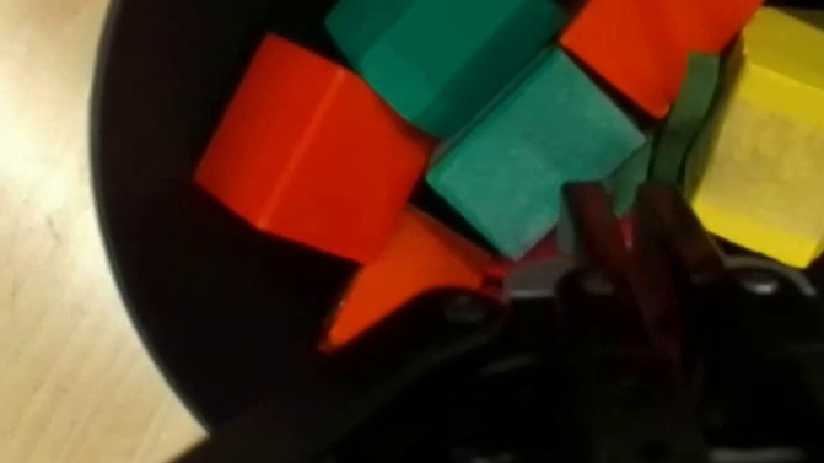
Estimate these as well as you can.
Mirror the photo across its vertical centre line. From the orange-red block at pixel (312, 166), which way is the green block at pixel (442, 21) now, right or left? left
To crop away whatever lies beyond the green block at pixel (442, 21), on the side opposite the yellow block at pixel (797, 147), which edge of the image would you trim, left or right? left
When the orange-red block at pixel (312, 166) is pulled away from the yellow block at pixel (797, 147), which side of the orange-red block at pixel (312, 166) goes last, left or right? right
